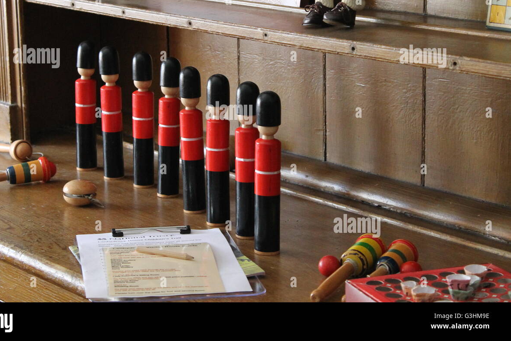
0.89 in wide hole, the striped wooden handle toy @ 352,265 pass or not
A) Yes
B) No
B)
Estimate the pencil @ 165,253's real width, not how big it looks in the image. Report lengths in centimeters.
0.8 cm
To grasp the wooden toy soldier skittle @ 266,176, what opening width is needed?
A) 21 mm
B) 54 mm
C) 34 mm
C)
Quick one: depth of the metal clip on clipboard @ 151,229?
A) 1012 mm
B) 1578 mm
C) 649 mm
B)
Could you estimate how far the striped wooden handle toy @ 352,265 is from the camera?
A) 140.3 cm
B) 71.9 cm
A)
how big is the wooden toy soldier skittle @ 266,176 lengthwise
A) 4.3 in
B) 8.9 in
B)
